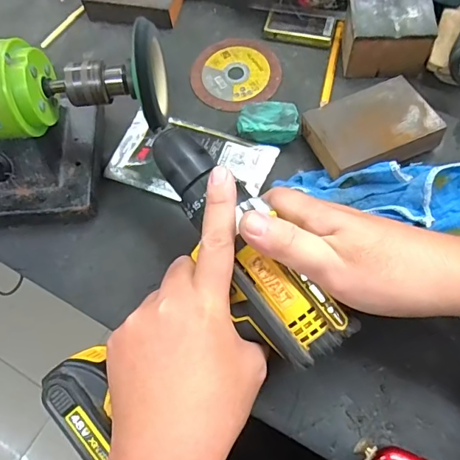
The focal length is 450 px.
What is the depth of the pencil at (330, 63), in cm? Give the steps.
Edge pixels: (340, 20), (324, 106)
Physical size parallel to the image plane ≈ 8.6 cm
Size in pixels = sqrt((340 - 324)^2 + (106 - 20)^2) = 87 px
Distance from the camera = focal length * physical size / size in pixels = 450 * 8.6 / 87 = 44.5 cm
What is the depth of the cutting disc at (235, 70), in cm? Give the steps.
Edge pixels: (189, 75), (281, 75)
Physical size parallel to the image plane ≈ 9.3 cm
Size in pixels = 281 - 189 = 92 px
Distance from the camera = focal length * physical size / size in pixels = 450 * 9.3 / 92 = 45.5 cm
